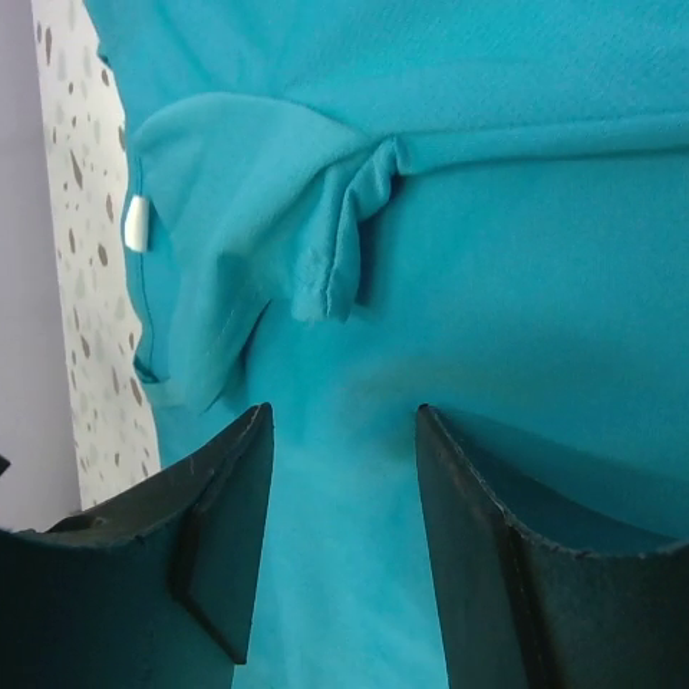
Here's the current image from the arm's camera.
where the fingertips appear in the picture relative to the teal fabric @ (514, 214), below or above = below
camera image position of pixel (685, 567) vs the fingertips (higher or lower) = lower
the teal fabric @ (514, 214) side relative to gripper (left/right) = right
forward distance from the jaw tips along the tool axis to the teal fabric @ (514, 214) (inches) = 0.6
